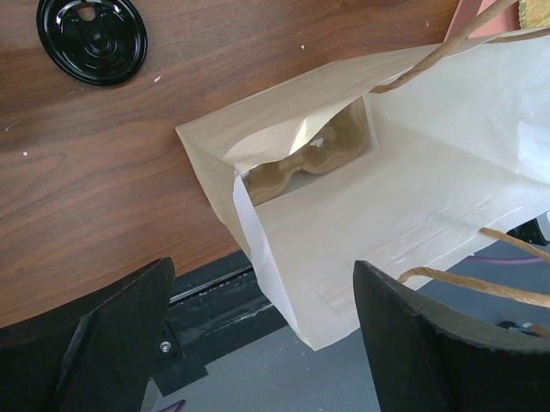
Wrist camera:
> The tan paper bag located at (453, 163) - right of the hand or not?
yes
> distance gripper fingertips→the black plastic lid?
roughly 0.299 m
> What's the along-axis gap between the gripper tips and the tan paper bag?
roughly 0.148 m
